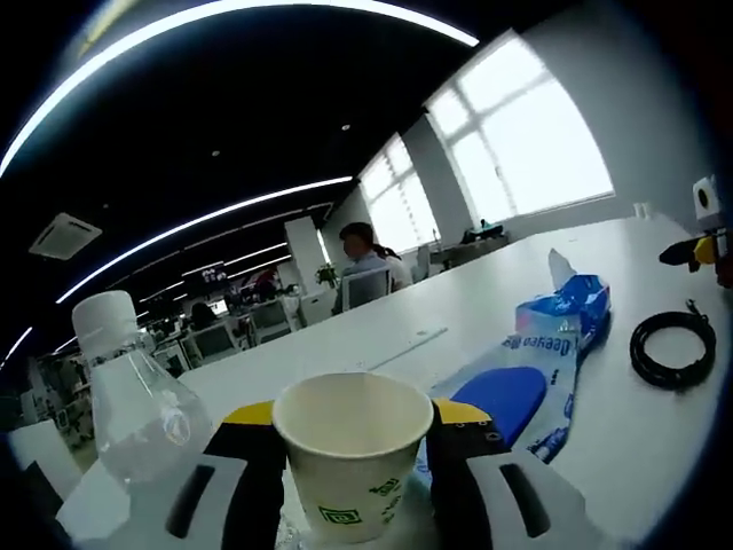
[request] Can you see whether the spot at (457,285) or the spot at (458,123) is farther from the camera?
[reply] The spot at (458,123).
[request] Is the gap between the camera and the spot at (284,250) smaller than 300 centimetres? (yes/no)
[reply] No.
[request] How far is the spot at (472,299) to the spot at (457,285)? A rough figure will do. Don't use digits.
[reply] Twenty-one centimetres.
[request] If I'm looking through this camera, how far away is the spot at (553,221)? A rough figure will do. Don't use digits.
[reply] One hundred sixty-four centimetres.
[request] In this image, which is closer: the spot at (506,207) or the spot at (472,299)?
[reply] The spot at (472,299).
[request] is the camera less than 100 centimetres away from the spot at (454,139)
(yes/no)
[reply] No.
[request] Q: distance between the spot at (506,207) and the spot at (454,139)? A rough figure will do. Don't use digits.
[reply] One hundred ten centimetres.
